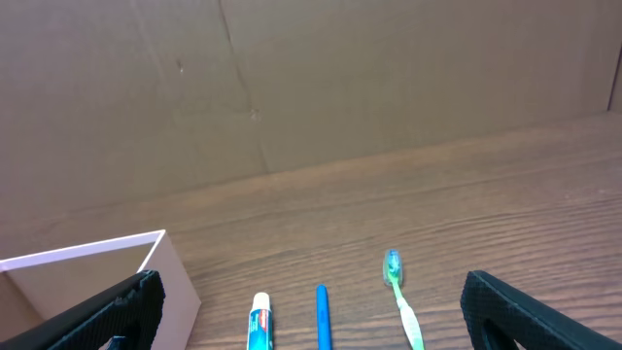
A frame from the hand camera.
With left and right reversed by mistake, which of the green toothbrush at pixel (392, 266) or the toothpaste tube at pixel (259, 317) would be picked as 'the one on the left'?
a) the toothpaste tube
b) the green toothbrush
b
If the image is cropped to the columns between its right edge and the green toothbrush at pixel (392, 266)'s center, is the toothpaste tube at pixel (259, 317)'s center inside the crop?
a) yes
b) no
b
